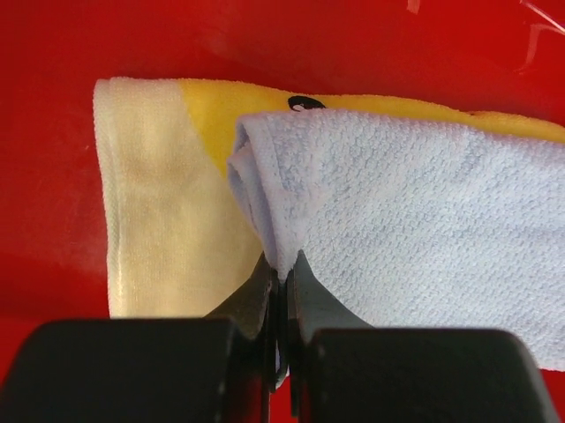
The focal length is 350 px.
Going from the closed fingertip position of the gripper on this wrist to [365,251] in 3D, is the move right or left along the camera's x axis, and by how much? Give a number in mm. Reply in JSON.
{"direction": "right", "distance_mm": 39}

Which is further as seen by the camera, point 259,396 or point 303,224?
point 303,224

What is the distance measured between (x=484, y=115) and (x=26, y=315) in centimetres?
25.9

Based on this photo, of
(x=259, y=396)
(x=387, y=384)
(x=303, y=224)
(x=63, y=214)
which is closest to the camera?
(x=387, y=384)

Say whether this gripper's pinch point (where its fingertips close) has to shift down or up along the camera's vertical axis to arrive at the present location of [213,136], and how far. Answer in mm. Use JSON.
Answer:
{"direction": "up", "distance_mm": 53}

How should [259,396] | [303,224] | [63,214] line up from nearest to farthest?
[259,396], [303,224], [63,214]

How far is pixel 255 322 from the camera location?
0.075m

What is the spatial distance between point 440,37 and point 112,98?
16.6 cm

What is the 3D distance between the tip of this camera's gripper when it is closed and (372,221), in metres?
0.047

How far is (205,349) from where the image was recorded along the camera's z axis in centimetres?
3.3

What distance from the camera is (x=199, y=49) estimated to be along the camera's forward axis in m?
0.162

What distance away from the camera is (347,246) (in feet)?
0.539

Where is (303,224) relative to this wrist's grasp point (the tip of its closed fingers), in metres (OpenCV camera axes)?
(0.008, -0.014, -0.006)

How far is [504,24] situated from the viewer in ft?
0.603

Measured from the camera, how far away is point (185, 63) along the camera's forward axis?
162 millimetres

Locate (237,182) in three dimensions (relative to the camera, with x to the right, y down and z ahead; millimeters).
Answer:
(-22, -13, 148)

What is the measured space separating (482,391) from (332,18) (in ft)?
0.581

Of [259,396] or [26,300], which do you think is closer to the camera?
[259,396]

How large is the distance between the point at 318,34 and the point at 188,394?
0.575 feet

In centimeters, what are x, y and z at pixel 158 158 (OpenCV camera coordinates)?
(-5.8, -2.5, 15.6)

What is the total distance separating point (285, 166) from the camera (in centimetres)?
14.5

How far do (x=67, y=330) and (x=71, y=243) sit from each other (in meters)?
0.167

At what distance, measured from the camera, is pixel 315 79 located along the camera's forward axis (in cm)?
17.6

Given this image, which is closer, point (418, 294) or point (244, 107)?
point (244, 107)

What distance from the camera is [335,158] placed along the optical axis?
0.151 metres

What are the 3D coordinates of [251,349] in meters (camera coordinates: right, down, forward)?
(-0.005, 0.017, 0.043)

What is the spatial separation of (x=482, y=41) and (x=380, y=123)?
0.091 meters
